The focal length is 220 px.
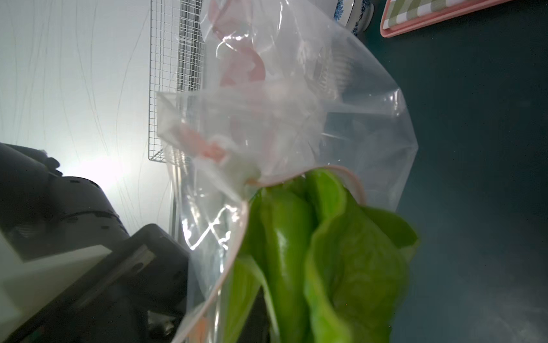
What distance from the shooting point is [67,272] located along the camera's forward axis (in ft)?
0.34

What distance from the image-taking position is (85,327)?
0.09 metres

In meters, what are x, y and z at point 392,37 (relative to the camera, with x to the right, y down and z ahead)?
(0.200, -0.210, 0.346)

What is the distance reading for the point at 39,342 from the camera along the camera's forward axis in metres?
0.09

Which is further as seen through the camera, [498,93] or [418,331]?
[418,331]

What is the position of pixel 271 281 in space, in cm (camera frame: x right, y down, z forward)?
(0.0, 3.1, 6.6)

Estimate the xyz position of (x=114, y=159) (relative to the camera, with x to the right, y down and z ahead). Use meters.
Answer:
(-0.450, -0.032, 0.649)

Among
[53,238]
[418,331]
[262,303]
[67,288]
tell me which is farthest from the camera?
[418,331]

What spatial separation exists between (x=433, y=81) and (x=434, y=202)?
0.14m

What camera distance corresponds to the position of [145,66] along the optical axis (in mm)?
573

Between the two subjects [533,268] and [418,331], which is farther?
[418,331]

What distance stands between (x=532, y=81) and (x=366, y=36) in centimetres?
34.6

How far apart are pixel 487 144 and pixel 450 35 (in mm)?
136

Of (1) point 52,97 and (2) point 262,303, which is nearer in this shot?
(2) point 262,303

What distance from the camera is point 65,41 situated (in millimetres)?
548

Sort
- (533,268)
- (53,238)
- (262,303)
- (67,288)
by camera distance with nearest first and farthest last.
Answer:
1. (262,303)
2. (67,288)
3. (53,238)
4. (533,268)

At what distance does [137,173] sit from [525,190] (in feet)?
2.56

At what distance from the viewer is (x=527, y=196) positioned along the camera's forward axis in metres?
0.15

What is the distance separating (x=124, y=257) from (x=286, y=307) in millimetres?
84

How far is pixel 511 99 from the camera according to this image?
16.8 cm

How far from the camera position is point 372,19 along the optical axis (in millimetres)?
423

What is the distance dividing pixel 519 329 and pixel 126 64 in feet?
2.56

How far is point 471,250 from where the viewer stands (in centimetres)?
18.4
